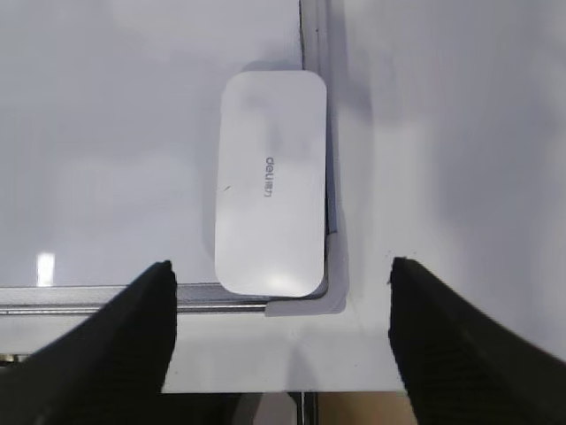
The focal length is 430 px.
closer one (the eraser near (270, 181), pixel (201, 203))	eraser near (270, 181)
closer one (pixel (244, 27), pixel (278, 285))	pixel (278, 285)
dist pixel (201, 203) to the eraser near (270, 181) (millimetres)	61
